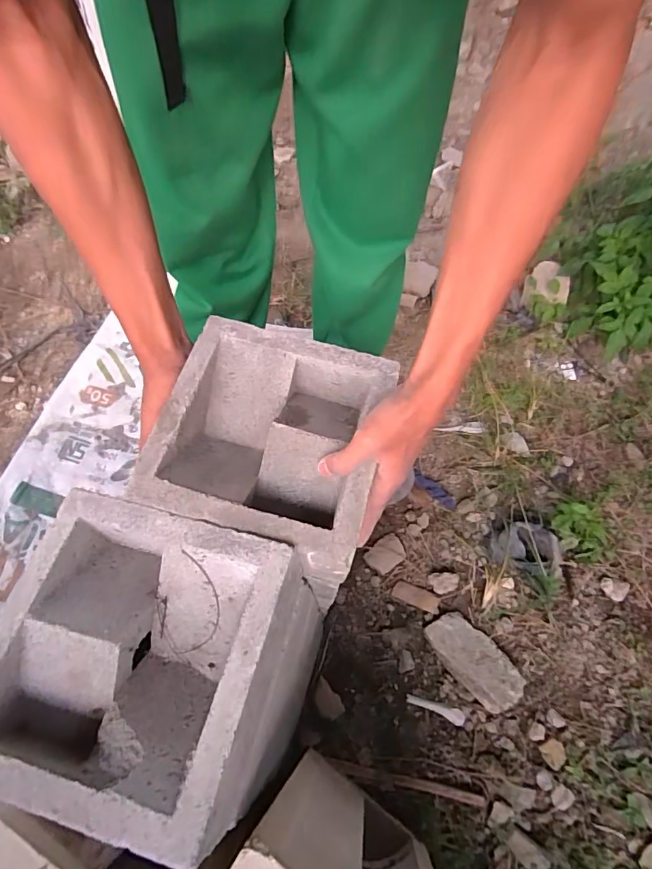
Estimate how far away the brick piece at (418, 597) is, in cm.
81.1
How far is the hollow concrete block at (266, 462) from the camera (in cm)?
44.6
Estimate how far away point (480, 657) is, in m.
0.72
